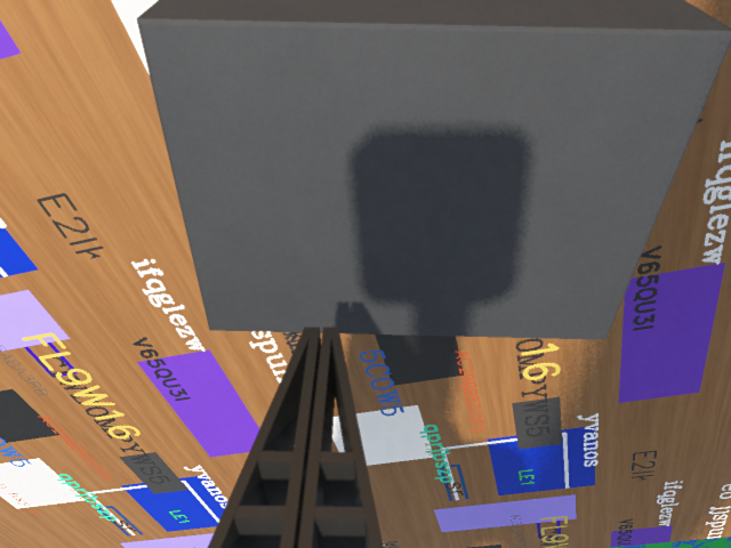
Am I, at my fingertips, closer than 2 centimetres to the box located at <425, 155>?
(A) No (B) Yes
A
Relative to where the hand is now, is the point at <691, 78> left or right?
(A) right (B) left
A
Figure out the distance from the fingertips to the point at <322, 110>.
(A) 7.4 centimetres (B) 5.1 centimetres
B
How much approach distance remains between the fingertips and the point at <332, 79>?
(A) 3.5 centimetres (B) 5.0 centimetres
A
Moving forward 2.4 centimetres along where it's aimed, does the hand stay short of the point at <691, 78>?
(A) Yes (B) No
A
